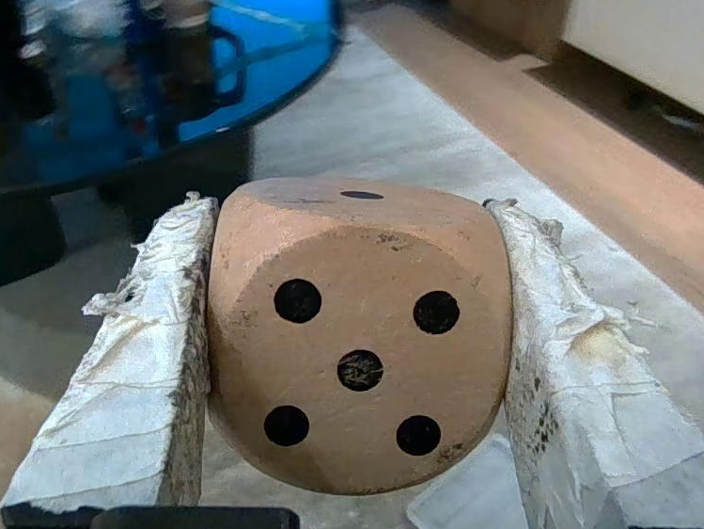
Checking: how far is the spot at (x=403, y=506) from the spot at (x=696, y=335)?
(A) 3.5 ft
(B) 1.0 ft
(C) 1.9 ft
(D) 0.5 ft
(C)
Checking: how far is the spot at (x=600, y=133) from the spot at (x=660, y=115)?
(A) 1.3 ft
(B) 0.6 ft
(B)
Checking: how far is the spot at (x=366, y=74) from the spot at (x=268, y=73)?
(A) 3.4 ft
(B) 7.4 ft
(A)
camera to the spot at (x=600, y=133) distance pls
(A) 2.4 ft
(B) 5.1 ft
(B)
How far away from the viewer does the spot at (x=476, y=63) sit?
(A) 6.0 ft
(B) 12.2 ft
(A)
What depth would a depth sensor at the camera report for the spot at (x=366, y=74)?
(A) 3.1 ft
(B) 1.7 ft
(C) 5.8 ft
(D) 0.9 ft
(C)
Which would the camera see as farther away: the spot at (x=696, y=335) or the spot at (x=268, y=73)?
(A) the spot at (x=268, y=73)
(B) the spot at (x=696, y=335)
(B)
